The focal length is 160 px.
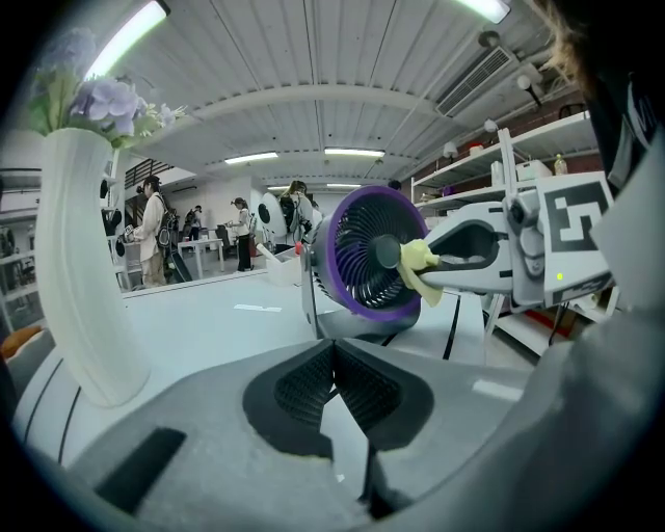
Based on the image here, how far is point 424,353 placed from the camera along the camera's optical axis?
6.41 inches

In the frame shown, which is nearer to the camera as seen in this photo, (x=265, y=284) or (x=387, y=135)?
(x=265, y=284)

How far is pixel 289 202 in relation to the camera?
1.482m

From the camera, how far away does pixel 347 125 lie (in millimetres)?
2360

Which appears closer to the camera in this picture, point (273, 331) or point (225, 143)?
point (273, 331)

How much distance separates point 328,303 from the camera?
308 mm

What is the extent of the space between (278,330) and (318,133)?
361.4cm

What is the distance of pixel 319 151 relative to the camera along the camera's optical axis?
3377mm

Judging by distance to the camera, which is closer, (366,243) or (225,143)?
(366,243)

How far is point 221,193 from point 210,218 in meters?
0.867

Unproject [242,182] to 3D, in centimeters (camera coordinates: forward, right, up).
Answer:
(415.1, -276.8, 243.4)

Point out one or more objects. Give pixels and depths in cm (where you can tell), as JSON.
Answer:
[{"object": "fan", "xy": [369, 264], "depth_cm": 18.3}, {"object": "white vase", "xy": [89, 271]}, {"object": "cloth", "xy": [416, 256], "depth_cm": 15.6}]

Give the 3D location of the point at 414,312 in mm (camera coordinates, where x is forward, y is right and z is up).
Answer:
(211, 121, -76)

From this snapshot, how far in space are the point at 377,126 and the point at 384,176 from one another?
2.725 meters

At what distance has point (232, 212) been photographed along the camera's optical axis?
13.804 feet

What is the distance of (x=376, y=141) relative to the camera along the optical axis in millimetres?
2877

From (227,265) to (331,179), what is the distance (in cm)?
415.6

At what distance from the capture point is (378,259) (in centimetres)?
16.4
